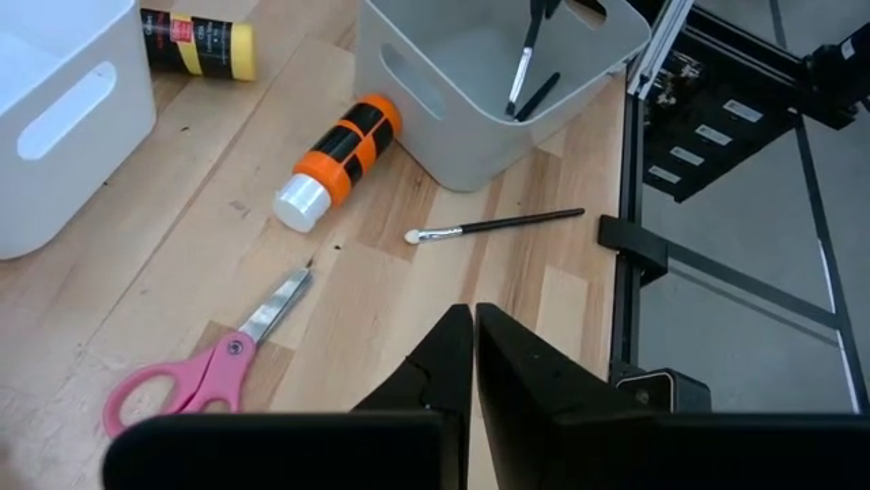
How big is the orange bottle located at <336, 162> along its longest side in inches? Roughly is fine.
4
Which sits in front relative to the camera, the pink scissors located at <207, 374> or the dark-handled brush located at <418, 236>?
pink scissors
i wonder if the orange bottle located at <336, 162> is wider than 2 inches
No
